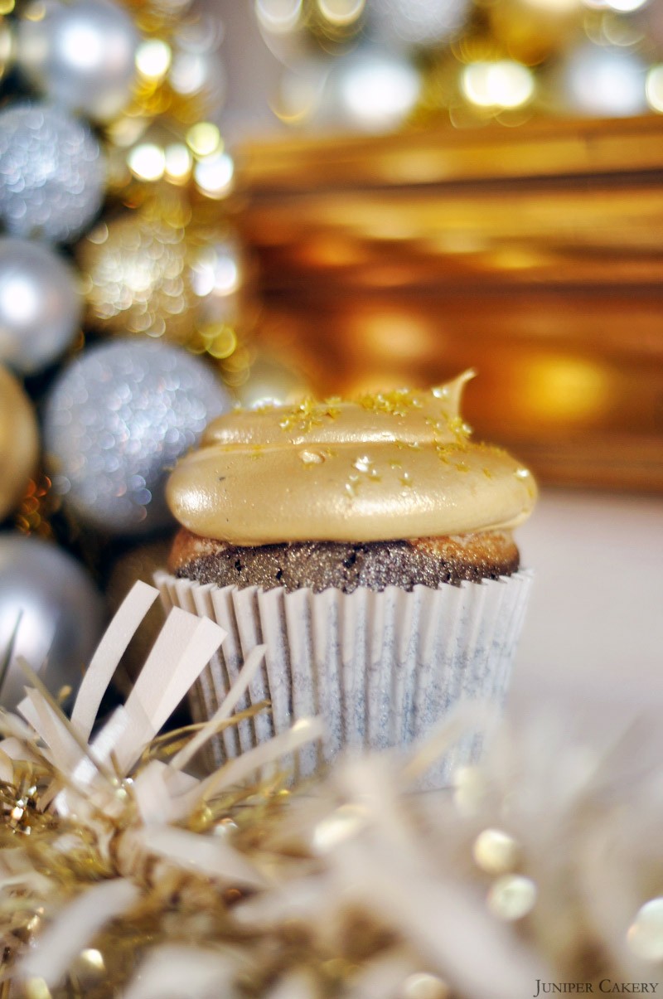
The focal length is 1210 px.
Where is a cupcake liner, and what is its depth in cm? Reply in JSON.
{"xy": [359, 661], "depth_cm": 23.0}
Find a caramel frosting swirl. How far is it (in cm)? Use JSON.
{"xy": [350, 473], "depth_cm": 21.9}
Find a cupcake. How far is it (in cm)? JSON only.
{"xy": [351, 564], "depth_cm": 22.5}
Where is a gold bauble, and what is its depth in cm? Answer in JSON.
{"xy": [160, 278], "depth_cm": 30.7}
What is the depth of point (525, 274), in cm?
33.8
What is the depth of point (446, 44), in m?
0.34
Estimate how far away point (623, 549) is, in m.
0.32
